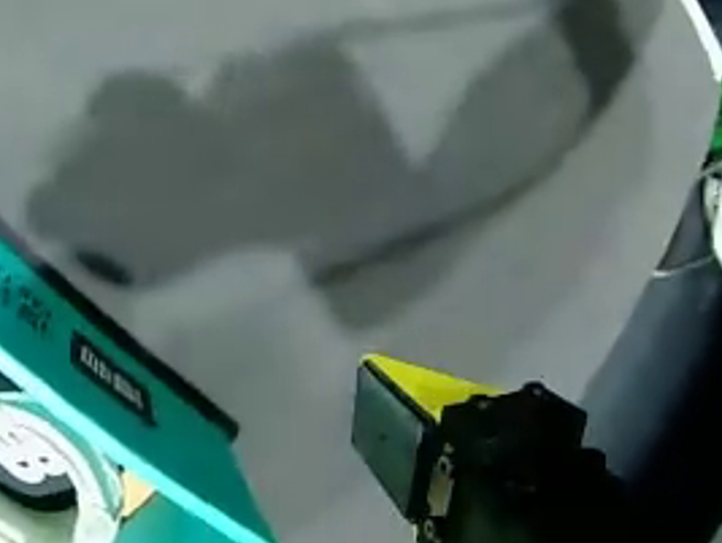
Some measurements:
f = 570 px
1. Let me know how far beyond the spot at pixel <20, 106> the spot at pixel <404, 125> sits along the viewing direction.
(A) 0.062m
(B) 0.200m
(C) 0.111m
(C) 0.111m
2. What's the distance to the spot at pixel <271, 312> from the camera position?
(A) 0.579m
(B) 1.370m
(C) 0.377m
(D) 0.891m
(C) 0.377m
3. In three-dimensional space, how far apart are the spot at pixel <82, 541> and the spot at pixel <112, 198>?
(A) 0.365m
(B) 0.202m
(B) 0.202m
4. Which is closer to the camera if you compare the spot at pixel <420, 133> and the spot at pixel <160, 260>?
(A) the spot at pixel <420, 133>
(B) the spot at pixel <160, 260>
(B) the spot at pixel <160, 260>
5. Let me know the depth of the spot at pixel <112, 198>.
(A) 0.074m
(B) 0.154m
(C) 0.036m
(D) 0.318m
(D) 0.318m
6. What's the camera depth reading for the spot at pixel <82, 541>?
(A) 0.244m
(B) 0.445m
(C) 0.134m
(A) 0.244m
